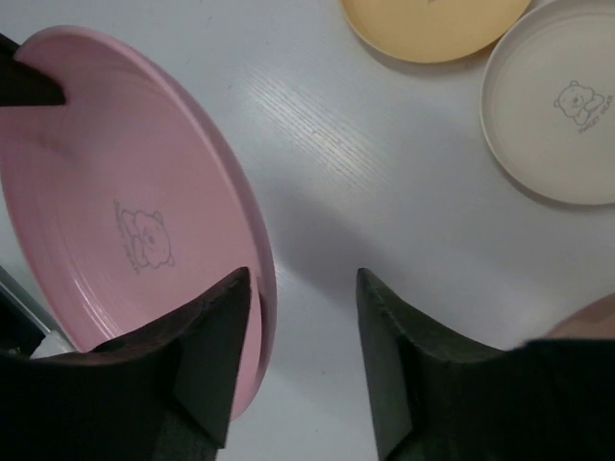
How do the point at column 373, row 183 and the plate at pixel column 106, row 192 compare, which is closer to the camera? the plate at pixel column 106, row 192
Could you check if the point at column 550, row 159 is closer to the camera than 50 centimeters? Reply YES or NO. YES
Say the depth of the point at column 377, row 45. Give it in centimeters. approximately 39 centimeters
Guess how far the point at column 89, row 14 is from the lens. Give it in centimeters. approximately 47 centimeters
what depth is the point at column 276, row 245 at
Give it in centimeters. approximately 43 centimeters
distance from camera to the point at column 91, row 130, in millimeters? approximately 194 millimeters
